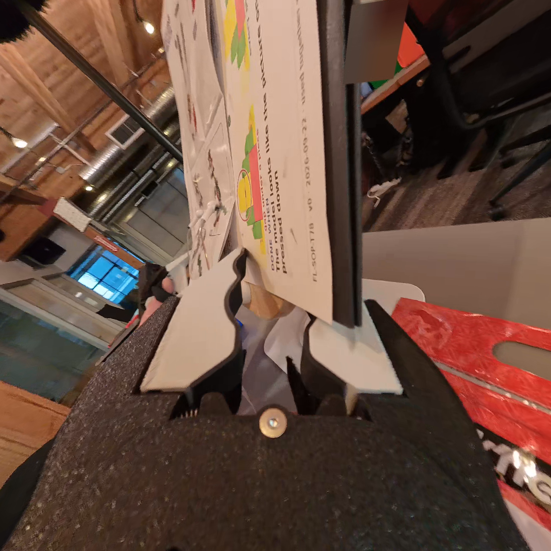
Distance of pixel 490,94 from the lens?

788 millimeters

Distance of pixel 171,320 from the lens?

83 millimeters

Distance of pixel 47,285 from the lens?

4455 millimeters

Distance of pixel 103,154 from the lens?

3984 millimeters

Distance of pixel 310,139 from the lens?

70 millimeters

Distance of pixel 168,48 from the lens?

297 millimeters

